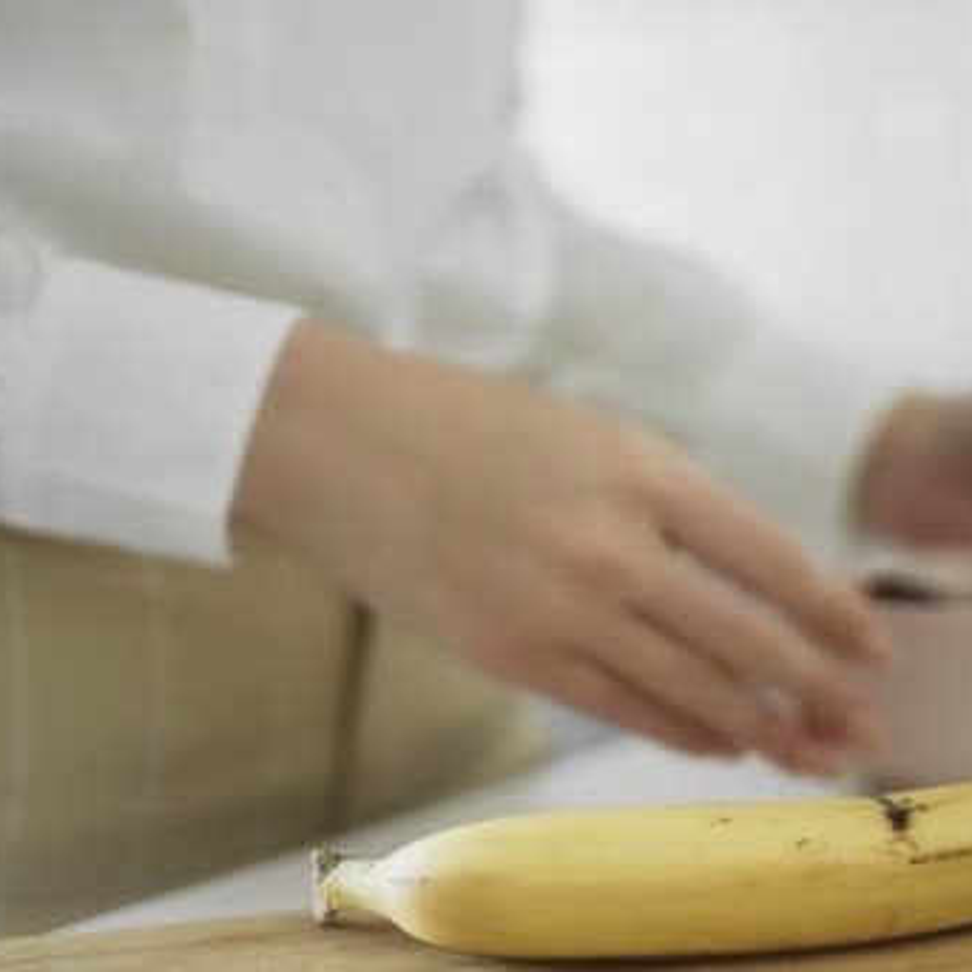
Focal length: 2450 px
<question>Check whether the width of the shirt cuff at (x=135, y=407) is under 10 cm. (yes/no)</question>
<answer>yes</answer>
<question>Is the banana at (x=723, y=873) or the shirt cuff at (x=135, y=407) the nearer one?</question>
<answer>The banana is in front.</answer>
